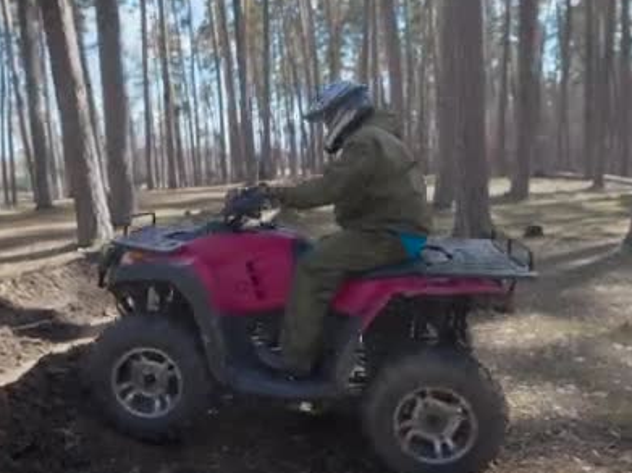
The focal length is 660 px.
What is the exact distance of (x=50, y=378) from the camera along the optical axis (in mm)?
4497

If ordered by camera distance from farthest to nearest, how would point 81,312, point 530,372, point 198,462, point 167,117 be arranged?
1. point 167,117
2. point 81,312
3. point 530,372
4. point 198,462

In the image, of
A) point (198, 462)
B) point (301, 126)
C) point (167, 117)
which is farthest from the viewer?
point (301, 126)

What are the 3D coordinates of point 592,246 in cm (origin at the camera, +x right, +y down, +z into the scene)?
(455, 16, 1146)

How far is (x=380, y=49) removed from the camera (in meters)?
36.8

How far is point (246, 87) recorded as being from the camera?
20019 millimetres

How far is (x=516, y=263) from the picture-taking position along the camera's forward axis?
12.0ft

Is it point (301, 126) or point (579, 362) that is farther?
point (301, 126)

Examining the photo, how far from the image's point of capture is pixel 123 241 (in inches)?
149

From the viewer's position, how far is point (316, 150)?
115 feet

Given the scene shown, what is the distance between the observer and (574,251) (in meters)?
11.1

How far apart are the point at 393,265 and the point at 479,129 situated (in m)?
7.25

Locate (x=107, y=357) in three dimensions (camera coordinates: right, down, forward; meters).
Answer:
(-1.21, 0.70, 3.71)

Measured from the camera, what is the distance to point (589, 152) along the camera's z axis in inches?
1053

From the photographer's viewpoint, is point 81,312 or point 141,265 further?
point 81,312

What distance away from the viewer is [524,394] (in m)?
5.15

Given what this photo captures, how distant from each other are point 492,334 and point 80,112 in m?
6.95

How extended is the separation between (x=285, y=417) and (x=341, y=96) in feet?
6.86

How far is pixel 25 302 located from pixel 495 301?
18.0ft

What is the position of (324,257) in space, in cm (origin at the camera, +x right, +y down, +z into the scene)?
(4, 11, 351)

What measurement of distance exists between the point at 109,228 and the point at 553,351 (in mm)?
6863

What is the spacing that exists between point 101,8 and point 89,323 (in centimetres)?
804

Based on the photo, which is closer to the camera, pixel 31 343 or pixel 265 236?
pixel 265 236
